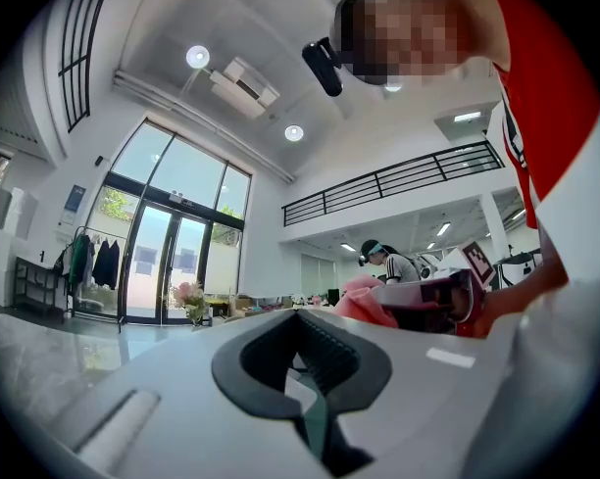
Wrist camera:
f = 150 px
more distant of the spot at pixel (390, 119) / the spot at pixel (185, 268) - the spot at pixel (390, 119)
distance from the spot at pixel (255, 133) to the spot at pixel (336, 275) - 7.37 m
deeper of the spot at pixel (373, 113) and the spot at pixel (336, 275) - the spot at pixel (336, 275)
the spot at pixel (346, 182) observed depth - 3.82 m
